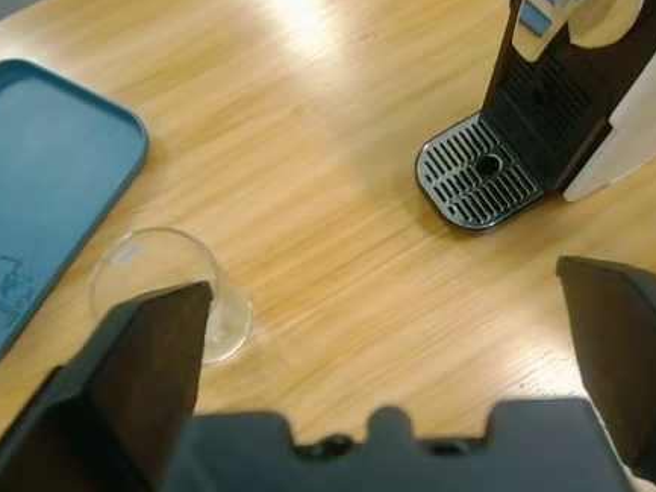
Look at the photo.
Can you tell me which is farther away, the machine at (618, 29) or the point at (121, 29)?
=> The point at (121, 29).
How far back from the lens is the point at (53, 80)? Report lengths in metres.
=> Approximately 0.428 metres.
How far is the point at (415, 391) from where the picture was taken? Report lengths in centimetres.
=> Approximately 30.3 centimetres.
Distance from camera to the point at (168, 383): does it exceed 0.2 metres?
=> Nope.
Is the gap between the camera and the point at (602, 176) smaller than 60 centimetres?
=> Yep.
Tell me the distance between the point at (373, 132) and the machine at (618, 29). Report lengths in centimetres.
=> Approximately 20.5 centimetres.
